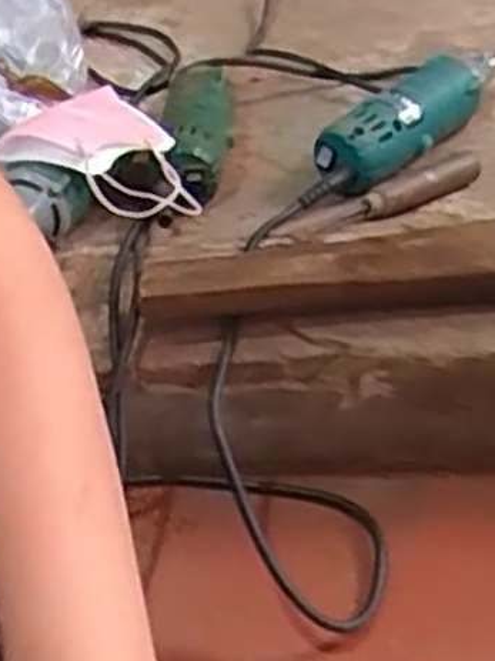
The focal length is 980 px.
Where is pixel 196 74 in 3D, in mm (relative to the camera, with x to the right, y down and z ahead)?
(-37, -188, 760)

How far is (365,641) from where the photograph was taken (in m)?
0.521

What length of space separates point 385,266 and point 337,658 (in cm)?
21.9

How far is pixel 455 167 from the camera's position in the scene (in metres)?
0.713

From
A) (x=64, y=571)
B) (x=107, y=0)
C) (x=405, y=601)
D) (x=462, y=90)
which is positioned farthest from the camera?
(x=107, y=0)

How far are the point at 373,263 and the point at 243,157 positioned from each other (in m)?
0.251

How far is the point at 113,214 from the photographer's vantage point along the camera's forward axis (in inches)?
25.59

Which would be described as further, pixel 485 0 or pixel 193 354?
pixel 485 0

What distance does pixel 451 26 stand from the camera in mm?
937

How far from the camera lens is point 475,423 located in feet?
1.876

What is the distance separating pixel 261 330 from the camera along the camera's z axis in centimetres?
57.4

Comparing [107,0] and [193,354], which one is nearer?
[193,354]

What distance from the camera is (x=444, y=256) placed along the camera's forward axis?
0.558 m

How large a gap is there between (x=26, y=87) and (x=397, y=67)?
1.039ft

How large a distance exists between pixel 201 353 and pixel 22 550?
0.936 feet

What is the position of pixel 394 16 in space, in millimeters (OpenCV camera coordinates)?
(137, -288, 941)

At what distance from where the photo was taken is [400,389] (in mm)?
563

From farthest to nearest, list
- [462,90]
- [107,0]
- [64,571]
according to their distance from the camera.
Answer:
[107,0] → [462,90] → [64,571]

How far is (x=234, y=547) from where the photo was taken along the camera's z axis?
1.911 ft

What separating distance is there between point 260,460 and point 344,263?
133 mm

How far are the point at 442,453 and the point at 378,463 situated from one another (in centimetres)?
4.0

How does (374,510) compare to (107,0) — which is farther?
(107,0)

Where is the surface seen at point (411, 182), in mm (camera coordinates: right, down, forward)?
(112, -100, 681)
